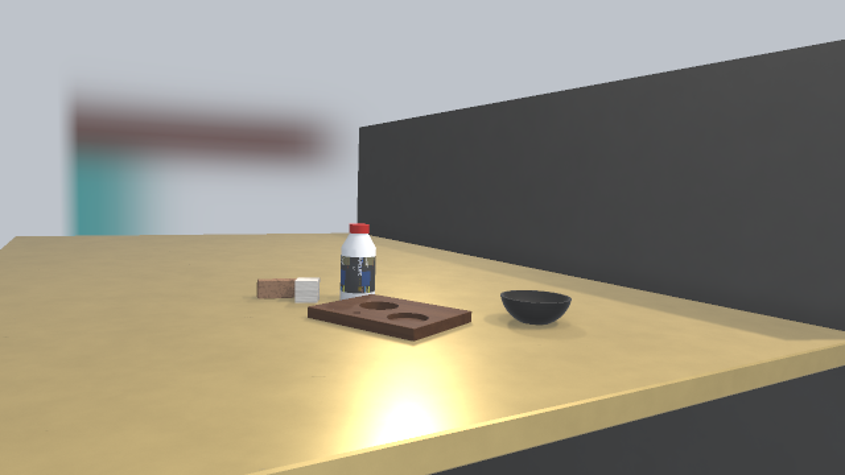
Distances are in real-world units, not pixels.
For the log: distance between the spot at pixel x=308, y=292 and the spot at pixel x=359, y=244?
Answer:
10 cm
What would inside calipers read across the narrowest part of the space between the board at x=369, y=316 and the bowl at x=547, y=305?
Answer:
4 cm
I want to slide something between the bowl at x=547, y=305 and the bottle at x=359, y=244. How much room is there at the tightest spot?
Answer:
20 cm
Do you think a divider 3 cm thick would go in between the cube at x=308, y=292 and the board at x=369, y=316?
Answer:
yes
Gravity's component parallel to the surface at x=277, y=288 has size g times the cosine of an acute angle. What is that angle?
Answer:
1 degree
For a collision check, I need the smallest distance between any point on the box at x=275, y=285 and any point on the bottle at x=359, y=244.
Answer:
6 cm
